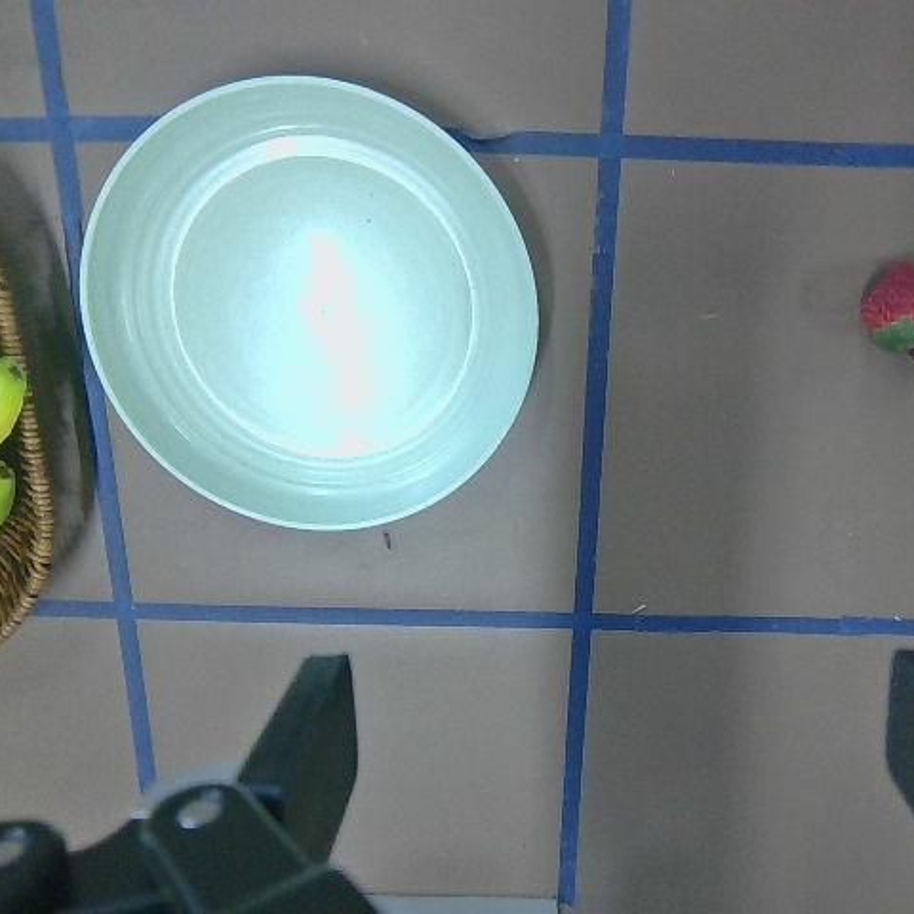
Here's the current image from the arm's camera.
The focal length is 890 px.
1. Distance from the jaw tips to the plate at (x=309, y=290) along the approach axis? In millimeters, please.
Approximately 256 millimeters.
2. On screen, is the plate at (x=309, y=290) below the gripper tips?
No.
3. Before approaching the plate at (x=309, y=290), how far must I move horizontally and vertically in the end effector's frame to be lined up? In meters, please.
Go 0.128 meters to the left and 0.061 meters up.
